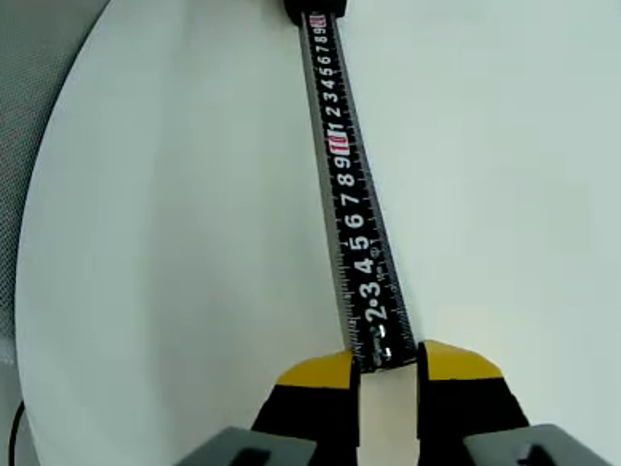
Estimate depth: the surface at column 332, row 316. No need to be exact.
~0.14 m
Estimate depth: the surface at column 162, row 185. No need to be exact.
~0.18 m
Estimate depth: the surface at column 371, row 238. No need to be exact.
~0.14 m
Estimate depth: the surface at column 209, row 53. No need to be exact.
~0.21 m
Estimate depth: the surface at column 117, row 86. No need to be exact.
~0.22 m
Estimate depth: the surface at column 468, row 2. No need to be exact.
~0.19 m
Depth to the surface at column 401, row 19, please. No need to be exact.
~0.19 m
